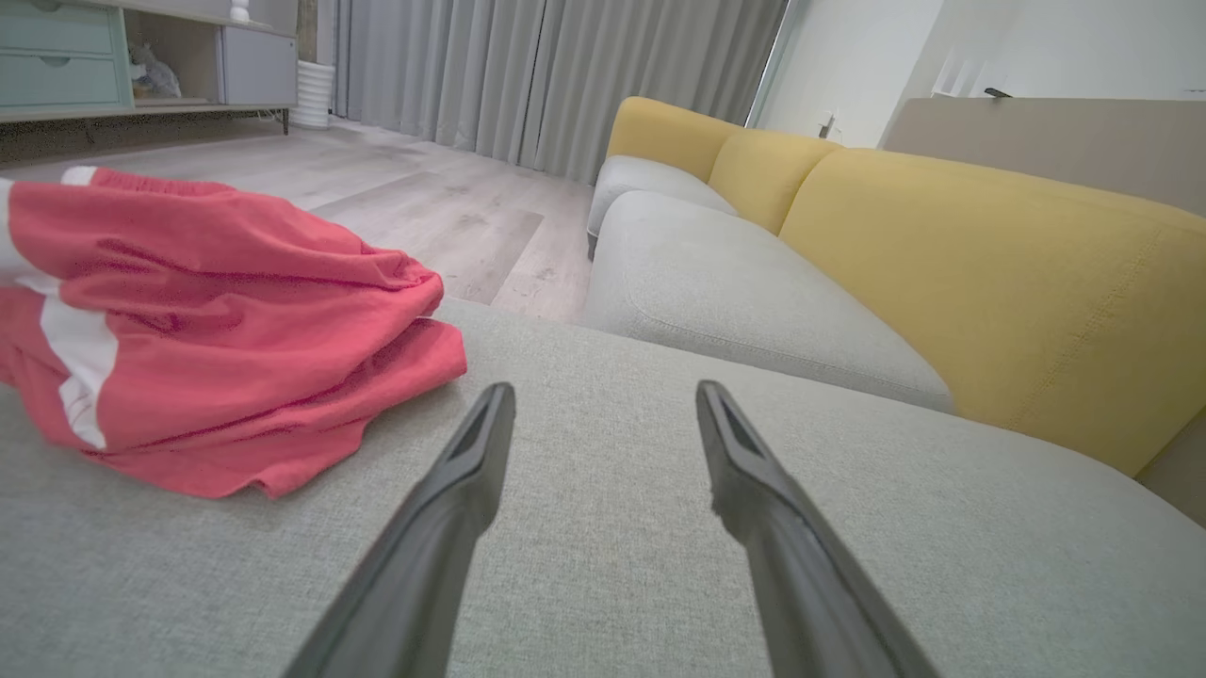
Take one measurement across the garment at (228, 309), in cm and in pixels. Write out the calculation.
Physical span ≈ 14.1 cm
Edges: (203, 495), (244, 192)
Apparent span = sqrt((244 - 203)^2 + (495 - 192)^2) = 306 px
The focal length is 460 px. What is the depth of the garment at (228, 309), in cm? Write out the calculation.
Depth = focal length * physical span / apparent span = 460 * 14.1 / 306 = 21.2 cm
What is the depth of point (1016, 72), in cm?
141.3
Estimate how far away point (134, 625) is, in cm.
15.0
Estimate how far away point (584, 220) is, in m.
2.464
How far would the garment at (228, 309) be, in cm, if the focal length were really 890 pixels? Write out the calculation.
Depth = focal length * physical span / apparent span = 890 * 14.1 / 306 = 41.0 cm
